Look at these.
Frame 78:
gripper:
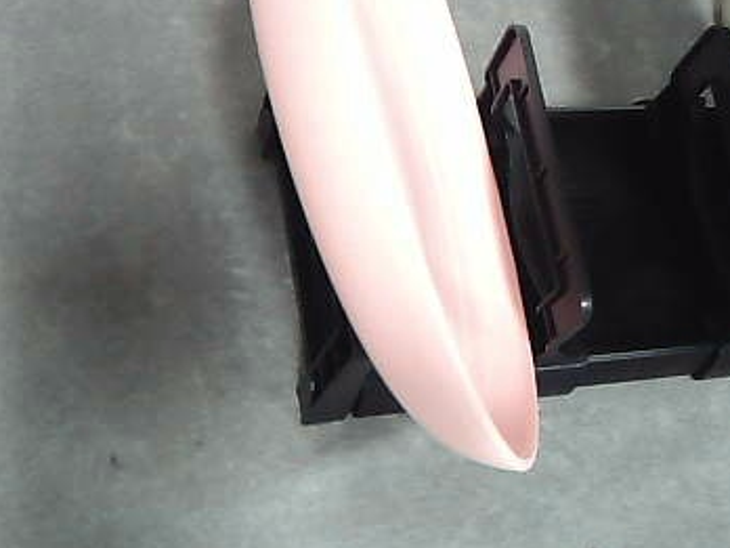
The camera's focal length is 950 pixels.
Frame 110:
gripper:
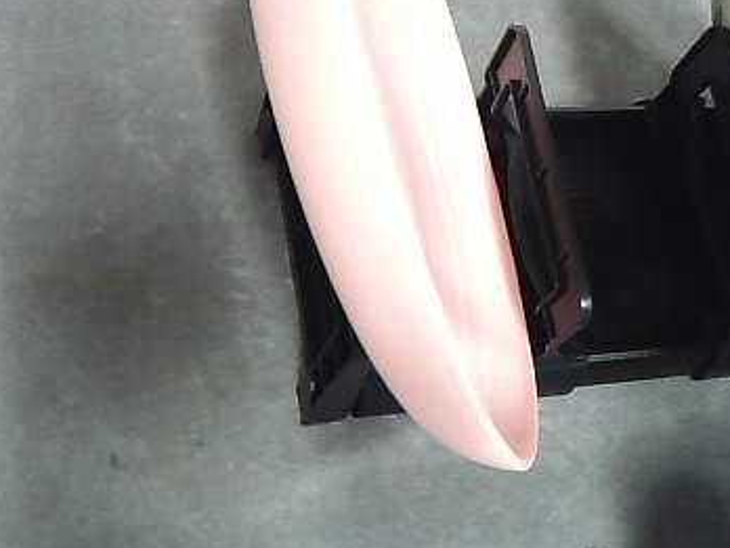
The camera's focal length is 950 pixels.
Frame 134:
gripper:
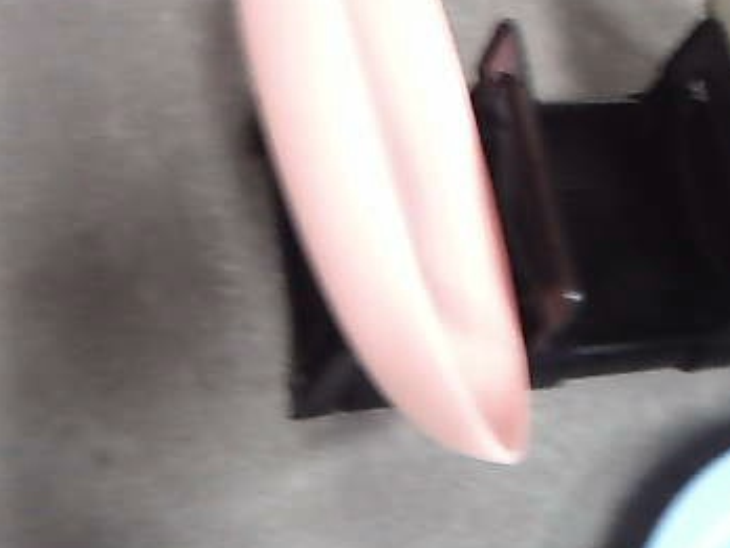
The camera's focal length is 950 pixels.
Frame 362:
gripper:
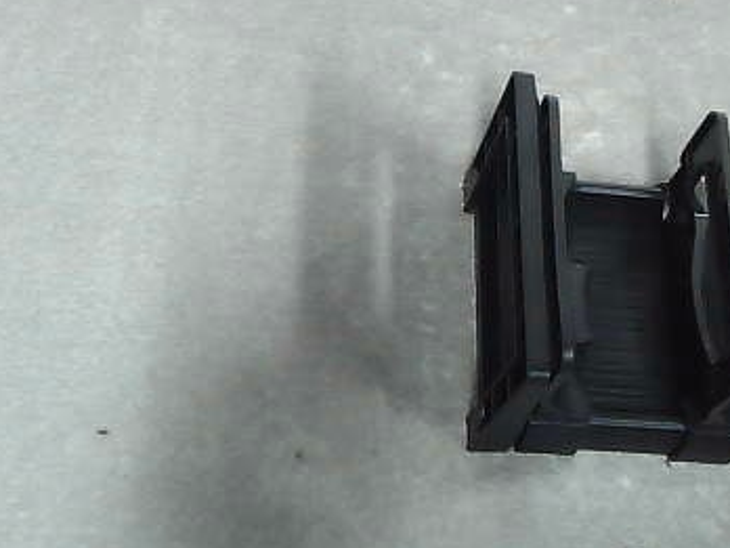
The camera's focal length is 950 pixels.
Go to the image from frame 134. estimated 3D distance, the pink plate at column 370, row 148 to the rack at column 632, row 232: 24.1 cm
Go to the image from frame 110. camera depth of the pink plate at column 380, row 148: 18.0 cm
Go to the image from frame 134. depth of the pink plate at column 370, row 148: 17.8 cm
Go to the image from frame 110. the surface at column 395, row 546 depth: 32.9 cm
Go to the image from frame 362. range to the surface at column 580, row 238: 40.9 cm
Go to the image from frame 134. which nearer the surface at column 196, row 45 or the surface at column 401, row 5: the surface at column 401, row 5
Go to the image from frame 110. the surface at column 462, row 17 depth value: 42.7 cm
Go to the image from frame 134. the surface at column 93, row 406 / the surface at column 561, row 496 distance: 17.3 cm
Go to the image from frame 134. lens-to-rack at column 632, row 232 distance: 39.3 cm
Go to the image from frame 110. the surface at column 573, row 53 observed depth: 43.4 cm
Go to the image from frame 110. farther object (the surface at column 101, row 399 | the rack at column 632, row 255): the rack at column 632, row 255
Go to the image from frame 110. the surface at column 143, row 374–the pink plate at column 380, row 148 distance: 18.2 cm
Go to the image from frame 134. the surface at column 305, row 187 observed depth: 17.8 cm
